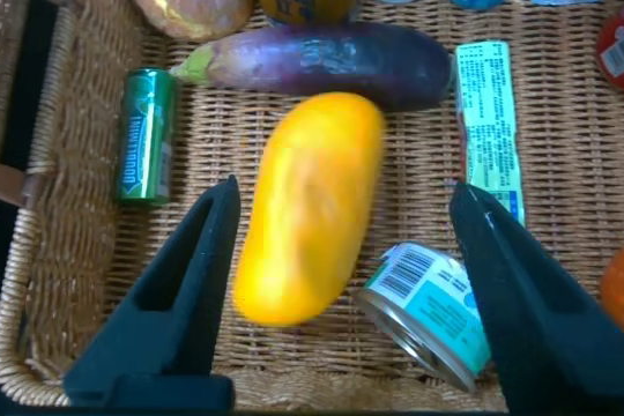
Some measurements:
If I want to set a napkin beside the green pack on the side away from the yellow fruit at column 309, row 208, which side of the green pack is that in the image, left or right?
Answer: Left
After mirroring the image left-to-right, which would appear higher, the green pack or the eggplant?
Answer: The eggplant
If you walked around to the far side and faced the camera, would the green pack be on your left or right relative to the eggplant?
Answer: Right
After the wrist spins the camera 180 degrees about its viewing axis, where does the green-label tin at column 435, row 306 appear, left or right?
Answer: Left
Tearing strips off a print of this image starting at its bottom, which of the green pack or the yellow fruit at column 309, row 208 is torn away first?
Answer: The yellow fruit
